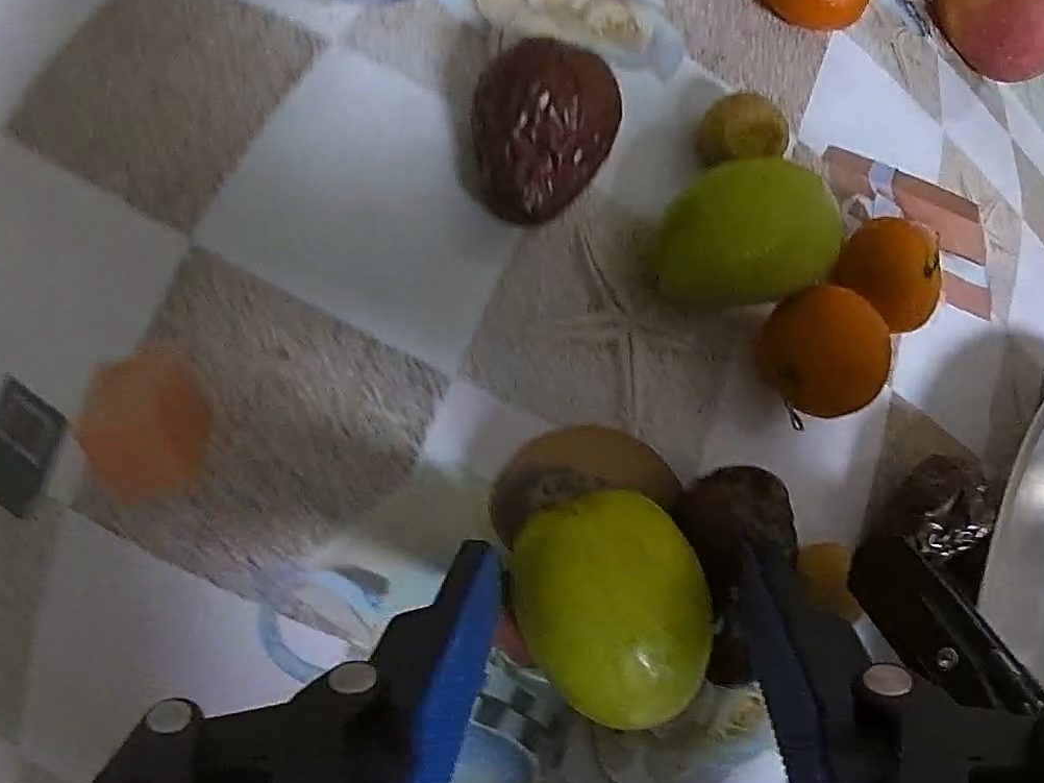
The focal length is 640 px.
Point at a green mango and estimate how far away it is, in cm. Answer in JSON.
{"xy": [752, 229], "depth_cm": 14.3}
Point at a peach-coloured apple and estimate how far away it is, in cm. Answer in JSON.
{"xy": [1001, 8], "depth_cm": 23.6}
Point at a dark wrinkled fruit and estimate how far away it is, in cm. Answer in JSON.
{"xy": [544, 103], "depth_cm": 12.7}
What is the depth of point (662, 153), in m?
0.17
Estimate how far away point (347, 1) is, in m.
0.14
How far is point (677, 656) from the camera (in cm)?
11.5
